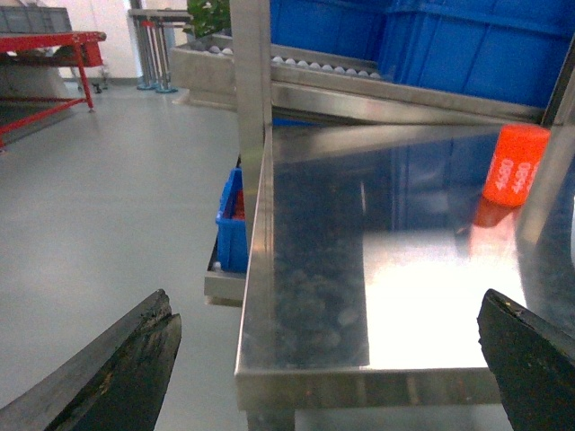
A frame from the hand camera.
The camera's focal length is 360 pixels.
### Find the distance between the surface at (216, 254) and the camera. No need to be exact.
105cm

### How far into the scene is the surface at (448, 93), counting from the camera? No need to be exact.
74cm

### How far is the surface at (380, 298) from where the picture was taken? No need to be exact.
28cm

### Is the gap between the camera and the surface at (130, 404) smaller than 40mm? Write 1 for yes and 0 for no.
0

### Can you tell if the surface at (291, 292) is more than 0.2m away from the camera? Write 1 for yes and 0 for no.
1

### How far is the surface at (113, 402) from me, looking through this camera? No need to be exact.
7cm

